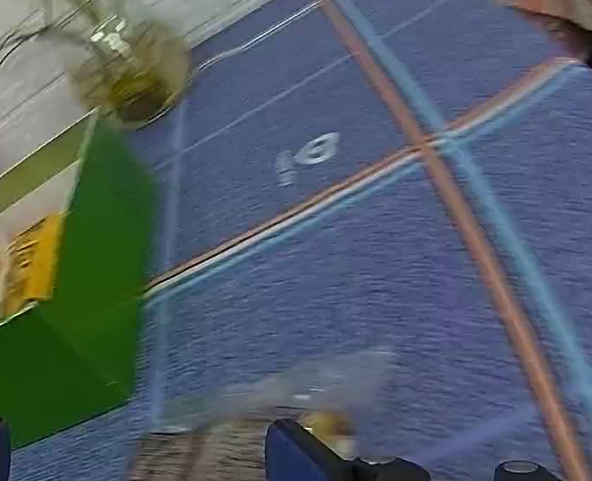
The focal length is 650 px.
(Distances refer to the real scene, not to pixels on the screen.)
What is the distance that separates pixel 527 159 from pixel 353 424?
135mm

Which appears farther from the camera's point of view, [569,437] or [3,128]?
[3,128]

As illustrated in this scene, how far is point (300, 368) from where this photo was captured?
0.249 m

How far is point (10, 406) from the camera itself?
10.90 inches

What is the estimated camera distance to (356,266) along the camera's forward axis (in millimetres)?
276

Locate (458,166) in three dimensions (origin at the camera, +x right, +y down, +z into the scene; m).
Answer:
(0.075, -0.033, 0.288)

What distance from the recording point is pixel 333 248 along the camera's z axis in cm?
29.3

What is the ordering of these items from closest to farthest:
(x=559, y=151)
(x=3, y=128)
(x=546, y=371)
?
(x=546, y=371), (x=559, y=151), (x=3, y=128)

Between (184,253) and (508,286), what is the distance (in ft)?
0.625

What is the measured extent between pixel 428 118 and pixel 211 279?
0.139 m

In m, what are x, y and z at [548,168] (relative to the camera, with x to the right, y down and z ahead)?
(0.106, -0.030, 0.256)

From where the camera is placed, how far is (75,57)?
541mm

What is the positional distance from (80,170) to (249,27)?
332mm

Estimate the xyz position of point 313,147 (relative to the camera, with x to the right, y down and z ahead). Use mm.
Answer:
(11, -53, 370)

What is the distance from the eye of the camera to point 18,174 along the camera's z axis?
42.8 cm

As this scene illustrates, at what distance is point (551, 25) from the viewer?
61.2 centimetres

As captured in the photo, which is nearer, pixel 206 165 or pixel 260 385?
pixel 260 385

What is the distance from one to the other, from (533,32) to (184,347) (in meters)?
0.250

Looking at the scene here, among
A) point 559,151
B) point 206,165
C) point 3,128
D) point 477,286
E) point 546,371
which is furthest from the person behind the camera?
point 3,128

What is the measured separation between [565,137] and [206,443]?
0.193m

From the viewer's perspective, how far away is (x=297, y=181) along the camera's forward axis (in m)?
0.351

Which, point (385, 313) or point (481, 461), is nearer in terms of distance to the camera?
point (481, 461)

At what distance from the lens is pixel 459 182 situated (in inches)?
11.04
